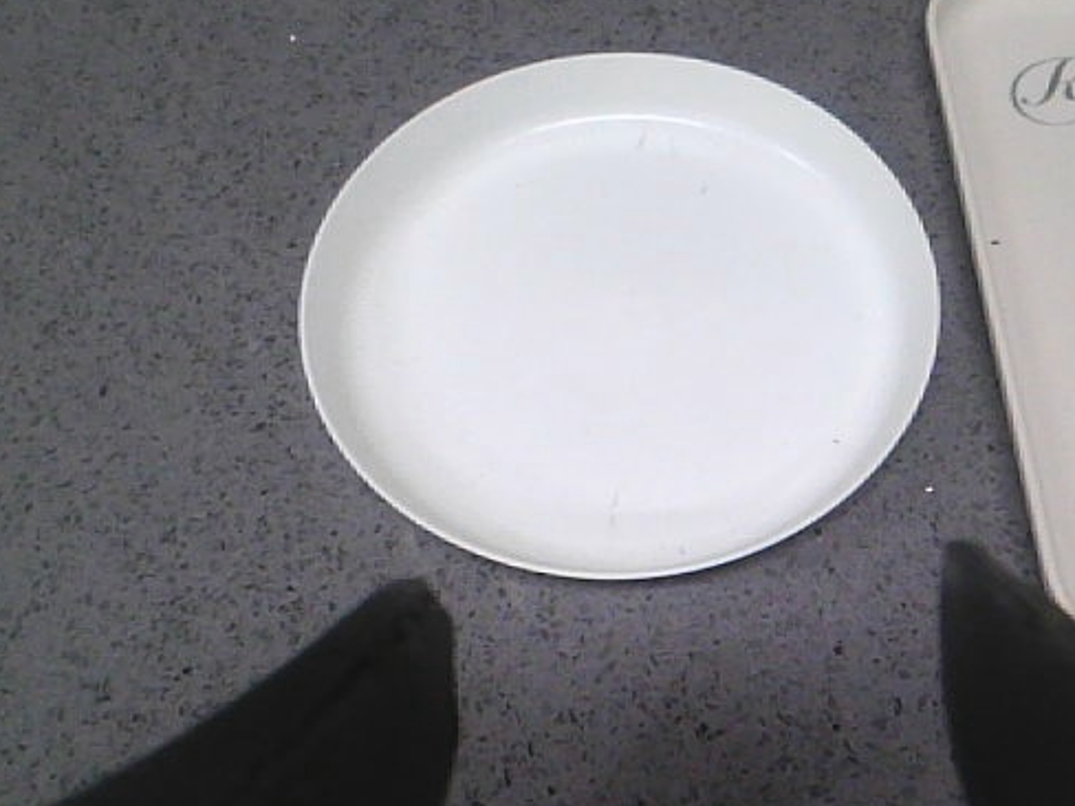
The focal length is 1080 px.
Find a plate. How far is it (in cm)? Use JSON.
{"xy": [620, 313], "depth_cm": 33.4}
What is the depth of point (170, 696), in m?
0.27
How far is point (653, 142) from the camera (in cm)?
36.6
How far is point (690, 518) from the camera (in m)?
0.30
